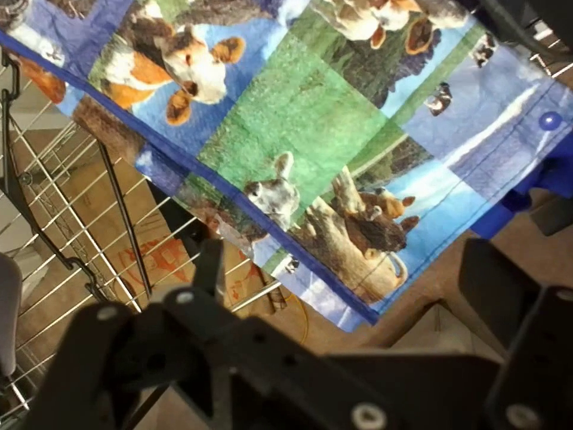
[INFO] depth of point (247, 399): 10 centimeters
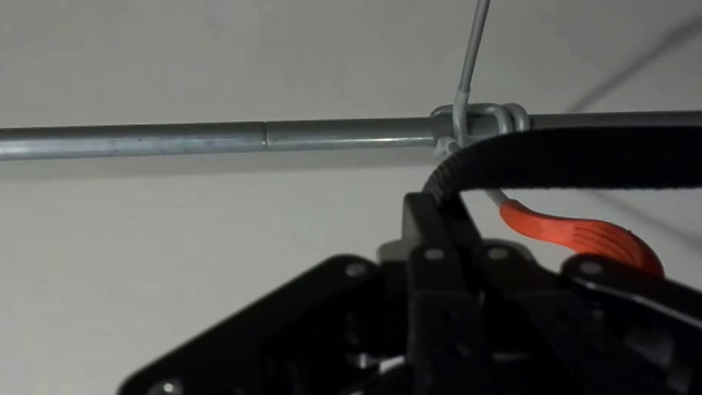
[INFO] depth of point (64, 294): 59 centimeters
